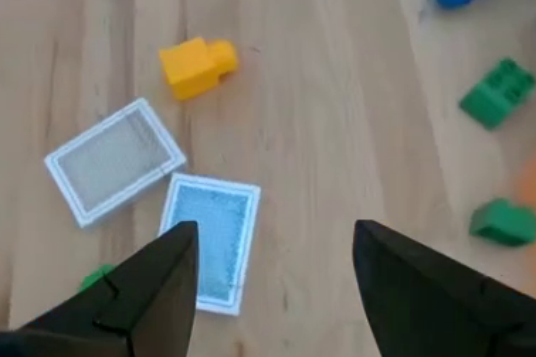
Compared with the spot now at the image centre, does the green block located at [501, 92] slip out of the picture later or earlier when the camera turns left? Answer: Earlier
If you scanned the image starting at its right edge, which would you reach last, the yellow block located at [197, 60] or the green block located at [501, 92]? Answer: The yellow block
